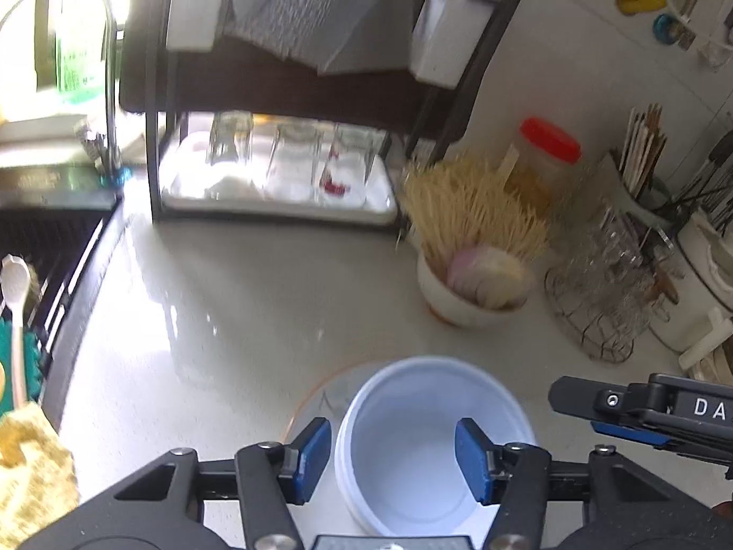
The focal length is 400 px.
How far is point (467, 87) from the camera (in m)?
0.312
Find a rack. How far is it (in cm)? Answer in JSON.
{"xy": [236, 75], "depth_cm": 30.4}
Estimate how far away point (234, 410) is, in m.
0.279
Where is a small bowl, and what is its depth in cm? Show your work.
Pixel: (452, 309)
Opposite edges: (417, 280), (502, 322)
Apparent size = sqrt((502 - 417)^2 + (322 - 280)^2) = 95 px
Real size: about 8.7 cm
Depth = focal length * real size / apparent size = 400 * 8.7 / 95 = 36.6 cm
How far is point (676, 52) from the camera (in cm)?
37.1
